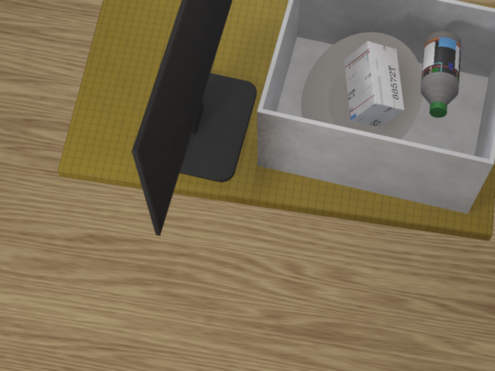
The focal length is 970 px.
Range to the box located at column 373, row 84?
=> ~1.69m
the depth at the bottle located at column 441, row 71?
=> ~1.69m
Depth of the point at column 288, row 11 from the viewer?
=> ~1.72m
